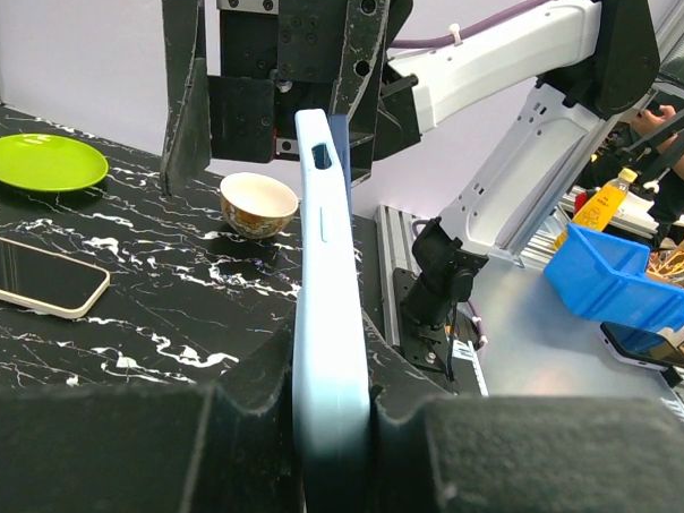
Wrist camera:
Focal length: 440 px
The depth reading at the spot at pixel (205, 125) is 26 cm.
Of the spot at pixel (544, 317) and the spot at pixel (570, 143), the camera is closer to the spot at pixel (570, 143).
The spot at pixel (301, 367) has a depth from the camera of 8 cm.
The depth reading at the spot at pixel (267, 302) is 57 cm.
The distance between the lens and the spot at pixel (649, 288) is 77 cm.
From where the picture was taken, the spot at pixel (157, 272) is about 54 cm away.
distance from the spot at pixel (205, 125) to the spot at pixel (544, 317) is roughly 70 cm
